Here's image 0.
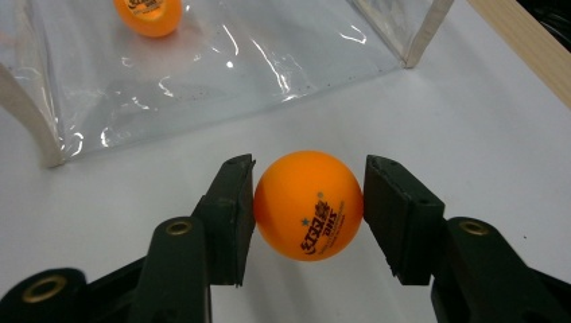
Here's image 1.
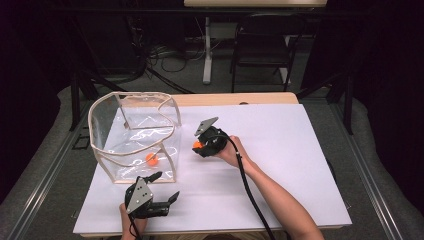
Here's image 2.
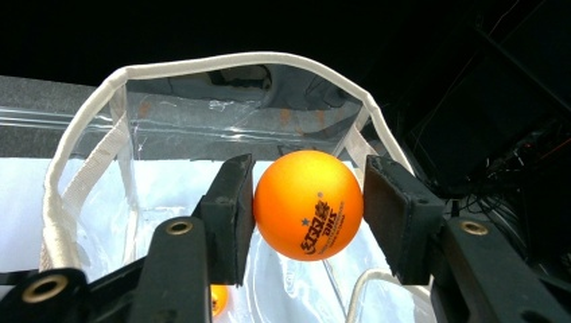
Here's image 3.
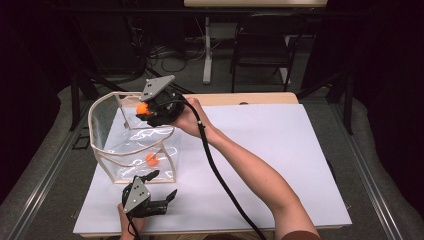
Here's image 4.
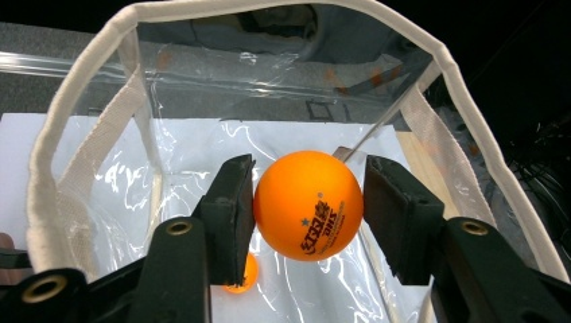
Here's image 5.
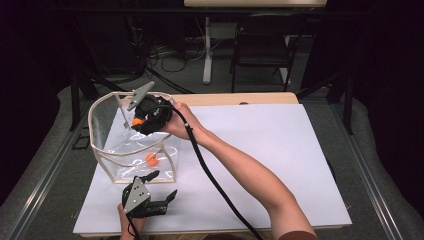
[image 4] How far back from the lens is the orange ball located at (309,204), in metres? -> 0.076 m from the camera.
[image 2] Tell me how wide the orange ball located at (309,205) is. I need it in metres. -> Close to 0.032 m.
